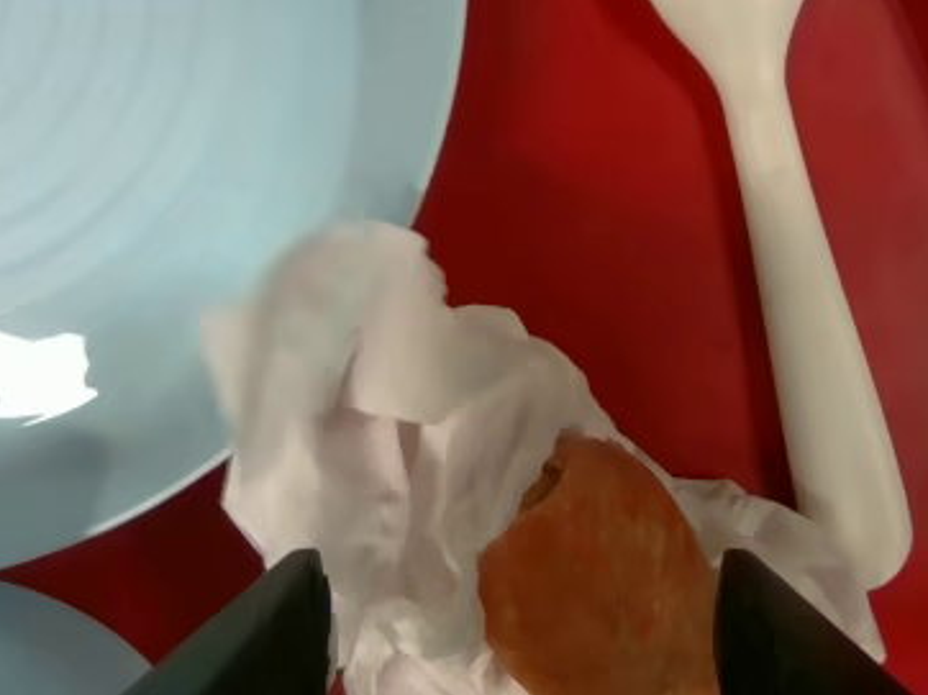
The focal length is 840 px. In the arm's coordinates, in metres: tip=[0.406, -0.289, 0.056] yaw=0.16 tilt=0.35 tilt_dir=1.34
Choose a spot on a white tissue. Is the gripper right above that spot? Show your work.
White tissue: pixel (401, 401)
Going straight down, the gripper lands at: (498, 507)
Gap right in the picture ≈ -0.013 m
Gap up in the picture ≈ 0.017 m
Picture right, in the arm's axes = (cos(yaw), sin(yaw)) = (cos(0.16), sin(0.16)) = (0.987, 0.159)
Picture up, in the arm's axes = (-sin(yaw), cos(yaw)) = (-0.159, 0.987)
Move = gap right × picture right + gap up × picture up = -0.013 × (0.987, 0.159) + 0.017 × (-0.159, 0.987) = (-0.016, 0.015) m
New position = tip + move = (0.406, -0.289) + (-0.016, 0.015) = (0.390, -0.274) m
Distance to move = √((-0.016)² + 0.015²) = 0.022 m
Lined up (within 0.02 m)? 0.022 ≥ 0.02, so no
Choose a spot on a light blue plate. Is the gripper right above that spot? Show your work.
Light blue plate: pixel (85, 42)
Going straight down, the gripper lands at: (498, 507)
Gap right in the picture ≈ -0.063 m
Gap up in the picture ≈ 0.068 m
Picture right, in the arm's axes = (cos(yaw), sin(yaw)) = (cos(0.16), sin(0.16)) = (0.987, 0.159)
Picture up, in the arm's axes = (-sin(yaw), cos(yaw)) = (-0.159, 0.987)
Move = gap right × picture right + gap up × picture up = -0.063 × (0.987, 0.159) + 0.068 × (-0.159, 0.987) = (-0.073, 0.057) m
New position = tip + move = (0.406, -0.289) + (-0.073, 0.057) = (0.333, -0.232) m
Distance to move = √((-0.073)² + 0.057²) = 0.093 m
Lined up (within 0.02 m)? 0.093 ≥ 0.02, so no
